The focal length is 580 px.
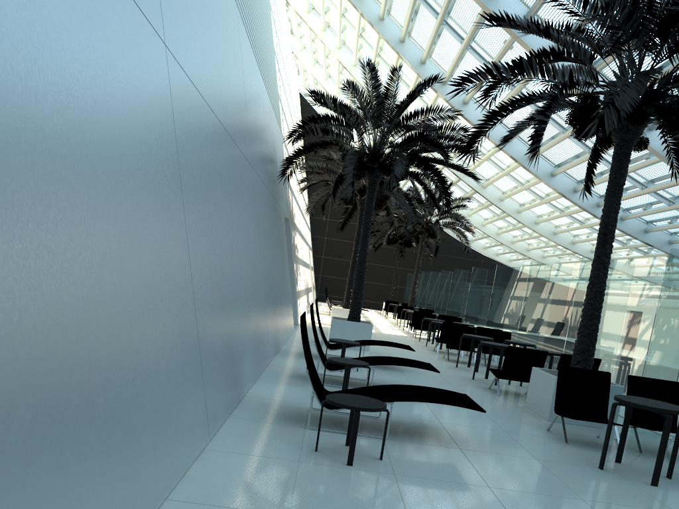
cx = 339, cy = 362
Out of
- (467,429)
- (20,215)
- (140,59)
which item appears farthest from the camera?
(467,429)

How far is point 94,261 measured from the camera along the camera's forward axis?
2.91 m

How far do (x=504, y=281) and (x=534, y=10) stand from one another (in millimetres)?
6628

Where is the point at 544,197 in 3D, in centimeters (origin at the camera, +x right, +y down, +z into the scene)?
(804, -646, 2272)

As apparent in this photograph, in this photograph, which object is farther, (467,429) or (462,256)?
(462,256)

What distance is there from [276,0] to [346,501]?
21351 millimetres

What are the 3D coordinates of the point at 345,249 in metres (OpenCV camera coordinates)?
(0.42, -7.46, 38.34)

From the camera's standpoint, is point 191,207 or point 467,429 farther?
point 467,429

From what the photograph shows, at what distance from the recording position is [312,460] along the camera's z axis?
4965 millimetres

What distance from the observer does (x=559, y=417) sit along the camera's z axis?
27.2ft

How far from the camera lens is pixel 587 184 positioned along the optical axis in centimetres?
1022

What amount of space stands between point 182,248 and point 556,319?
10.2 m

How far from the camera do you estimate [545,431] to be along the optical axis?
24.8ft

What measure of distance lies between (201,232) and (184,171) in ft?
2.12

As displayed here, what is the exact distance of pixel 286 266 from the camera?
15344 mm

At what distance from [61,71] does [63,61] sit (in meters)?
0.07

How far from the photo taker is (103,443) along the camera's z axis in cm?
284

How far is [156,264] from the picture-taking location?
393 centimetres

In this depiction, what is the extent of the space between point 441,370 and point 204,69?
309 inches

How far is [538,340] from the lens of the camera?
13.8 m

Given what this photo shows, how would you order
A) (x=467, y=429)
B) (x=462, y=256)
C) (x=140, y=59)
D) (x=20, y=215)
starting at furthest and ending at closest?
1. (x=462, y=256)
2. (x=467, y=429)
3. (x=140, y=59)
4. (x=20, y=215)

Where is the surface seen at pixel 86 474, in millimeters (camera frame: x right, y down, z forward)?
(-1153, 515, 2635)

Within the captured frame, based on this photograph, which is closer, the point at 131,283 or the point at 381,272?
the point at 131,283
